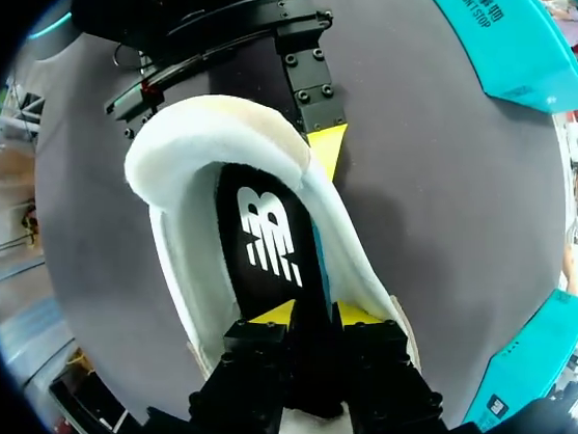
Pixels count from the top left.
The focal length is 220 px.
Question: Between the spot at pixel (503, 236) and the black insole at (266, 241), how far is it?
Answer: It comes to 27.7 centimeters.

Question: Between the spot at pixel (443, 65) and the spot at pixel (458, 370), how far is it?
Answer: It comes to 40.5 centimeters.

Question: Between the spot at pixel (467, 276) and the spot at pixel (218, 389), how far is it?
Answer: It comes to 24.7 centimeters.

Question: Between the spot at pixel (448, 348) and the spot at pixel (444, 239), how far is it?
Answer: It comes to 15.2 centimeters.

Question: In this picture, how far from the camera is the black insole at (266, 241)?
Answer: Around 11.6 centimeters.

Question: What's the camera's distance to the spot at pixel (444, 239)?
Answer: I'd estimate 16.7 centimeters.

